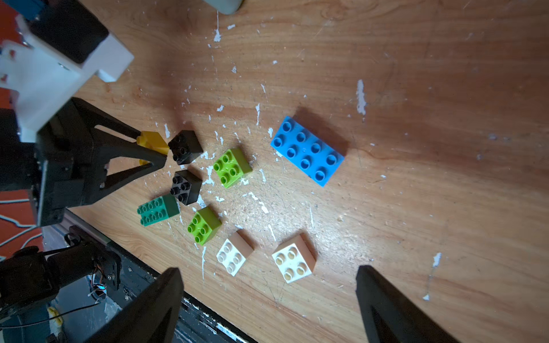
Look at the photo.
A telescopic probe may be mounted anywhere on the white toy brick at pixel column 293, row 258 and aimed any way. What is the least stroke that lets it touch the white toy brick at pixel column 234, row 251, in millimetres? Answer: About 39 mm.
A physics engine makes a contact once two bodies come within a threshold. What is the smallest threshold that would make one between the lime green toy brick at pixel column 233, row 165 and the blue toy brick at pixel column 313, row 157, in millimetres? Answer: About 43 mm.
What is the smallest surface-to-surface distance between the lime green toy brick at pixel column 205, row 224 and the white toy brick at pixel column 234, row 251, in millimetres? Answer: About 20 mm.
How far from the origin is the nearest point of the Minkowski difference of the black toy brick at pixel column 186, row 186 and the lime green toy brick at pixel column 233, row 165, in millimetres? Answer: About 45 mm.
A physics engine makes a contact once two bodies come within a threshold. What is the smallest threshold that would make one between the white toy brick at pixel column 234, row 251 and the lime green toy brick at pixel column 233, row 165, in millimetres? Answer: About 57 mm.
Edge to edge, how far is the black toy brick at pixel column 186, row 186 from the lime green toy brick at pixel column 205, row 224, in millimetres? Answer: About 17 mm.
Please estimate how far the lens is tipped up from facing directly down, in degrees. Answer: About 26 deg.
